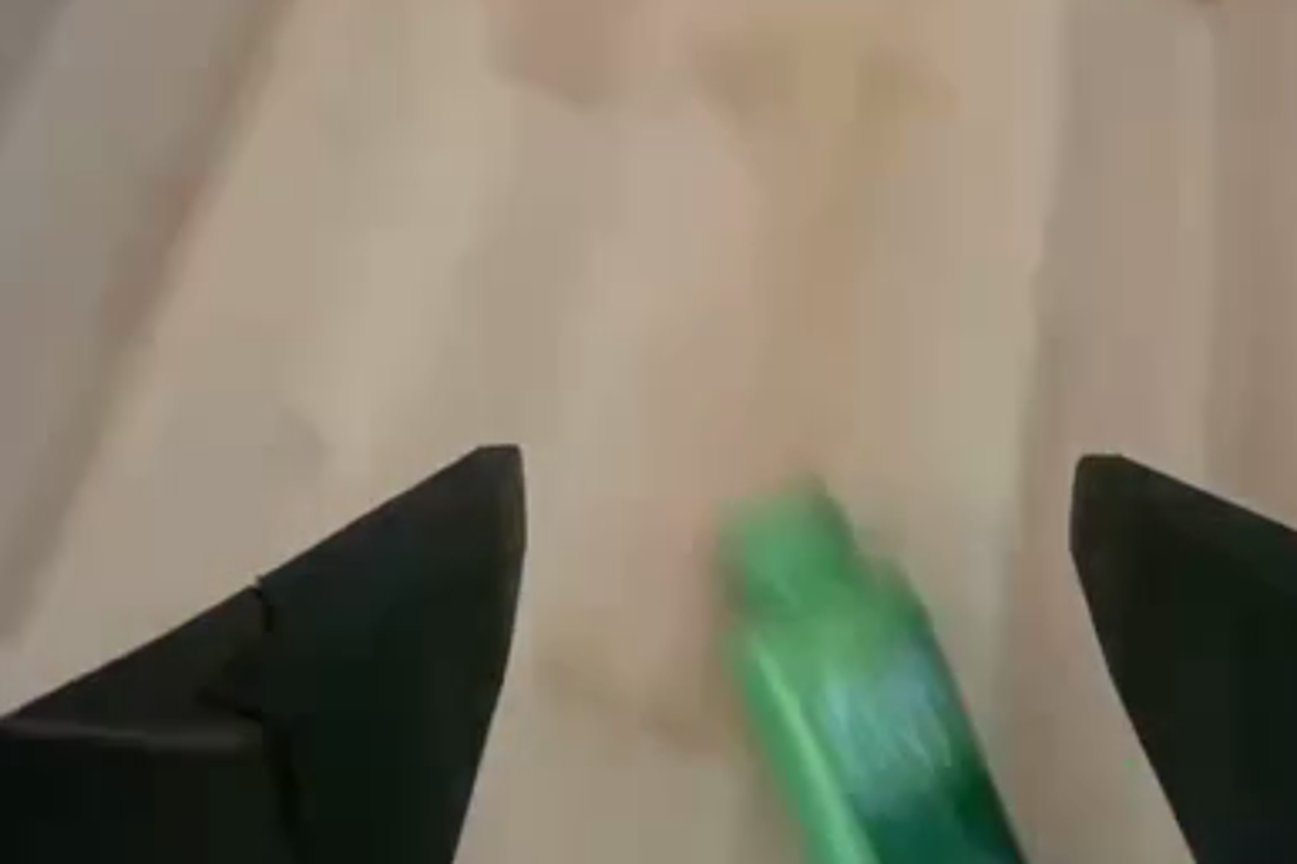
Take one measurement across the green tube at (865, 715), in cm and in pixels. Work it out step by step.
Physical size ~ 3.8 cm
Endpoints: (766, 756), (953, 679)
Size in the image = sqrt((953 - 766)**2 + (756 - 679)**2) = 202 px
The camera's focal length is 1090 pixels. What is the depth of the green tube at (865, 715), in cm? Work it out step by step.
Distance from the camera = focal length * physical size / size in the image = 1090 * 3.8 / 202 = 20.5 cm
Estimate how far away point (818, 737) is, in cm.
18.9
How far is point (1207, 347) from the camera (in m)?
0.271
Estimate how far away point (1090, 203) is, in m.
0.277
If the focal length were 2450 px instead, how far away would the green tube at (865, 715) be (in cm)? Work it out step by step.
Distance from the camera = focal length * physical size / size in the image = 2450 * 3.8 / 202 = 46.1 cm
